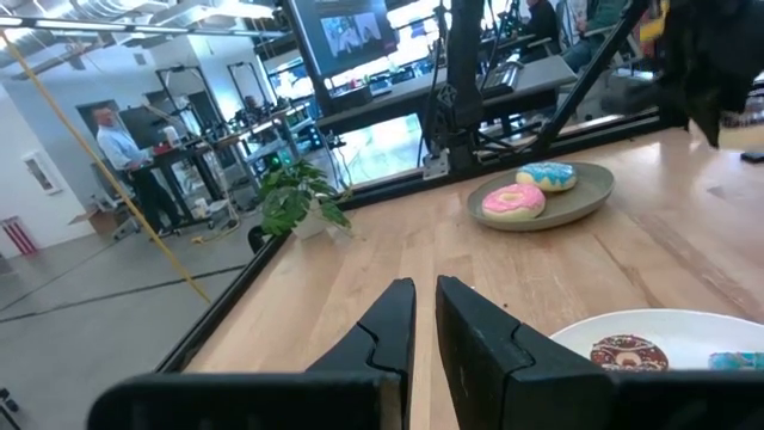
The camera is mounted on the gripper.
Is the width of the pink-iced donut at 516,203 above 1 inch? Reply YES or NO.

YES

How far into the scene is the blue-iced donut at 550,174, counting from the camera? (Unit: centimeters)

50.2 centimeters

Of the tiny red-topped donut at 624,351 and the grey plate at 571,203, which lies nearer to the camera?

The tiny red-topped donut

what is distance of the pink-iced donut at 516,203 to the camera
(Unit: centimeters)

47.8 centimeters

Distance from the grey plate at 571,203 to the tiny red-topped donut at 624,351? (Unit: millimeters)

256 millimeters

